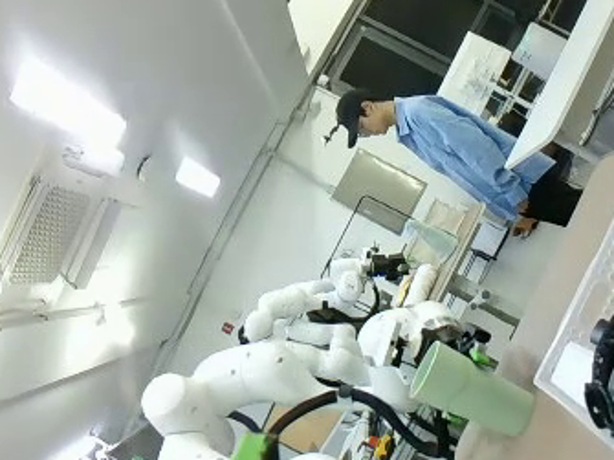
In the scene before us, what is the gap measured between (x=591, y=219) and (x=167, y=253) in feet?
12.70

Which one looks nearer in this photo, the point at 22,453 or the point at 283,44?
the point at 22,453

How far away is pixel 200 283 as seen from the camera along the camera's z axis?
523.3 cm

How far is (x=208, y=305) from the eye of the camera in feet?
17.15

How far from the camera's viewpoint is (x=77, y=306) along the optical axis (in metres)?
3.58

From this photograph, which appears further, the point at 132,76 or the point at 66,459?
the point at 66,459

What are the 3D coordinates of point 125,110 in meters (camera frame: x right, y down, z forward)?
(-0.889, -0.571, 3.100)

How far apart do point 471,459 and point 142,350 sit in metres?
4.30

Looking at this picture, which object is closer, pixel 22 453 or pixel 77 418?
pixel 22 453

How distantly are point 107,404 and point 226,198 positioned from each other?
5.932 feet

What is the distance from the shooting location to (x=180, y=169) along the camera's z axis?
13.322 ft

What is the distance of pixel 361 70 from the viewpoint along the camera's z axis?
208.70 inches

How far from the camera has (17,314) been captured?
9.706ft

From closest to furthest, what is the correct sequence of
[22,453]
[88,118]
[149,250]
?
[88,118], [22,453], [149,250]

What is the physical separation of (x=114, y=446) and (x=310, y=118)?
9.672 ft

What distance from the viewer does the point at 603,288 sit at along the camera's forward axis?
0.66m

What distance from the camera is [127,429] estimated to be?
17.079 feet

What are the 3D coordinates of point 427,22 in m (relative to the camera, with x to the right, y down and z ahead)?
(0.945, -1.688, 5.123)

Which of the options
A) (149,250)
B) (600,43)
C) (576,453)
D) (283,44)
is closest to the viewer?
(576,453)

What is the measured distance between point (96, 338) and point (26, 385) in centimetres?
72.9

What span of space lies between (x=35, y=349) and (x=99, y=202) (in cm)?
91.1

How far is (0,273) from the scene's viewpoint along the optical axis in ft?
8.41

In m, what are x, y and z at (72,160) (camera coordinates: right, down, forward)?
(-1.014, -0.297, 2.718)
